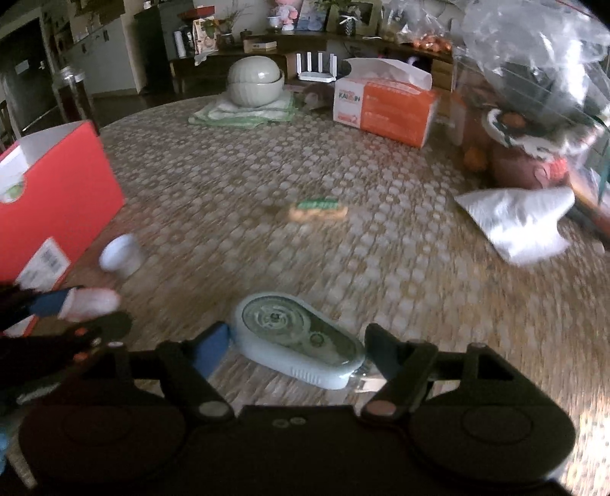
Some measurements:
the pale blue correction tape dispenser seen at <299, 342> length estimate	0.07 m
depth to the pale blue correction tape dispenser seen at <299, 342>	0.13 m
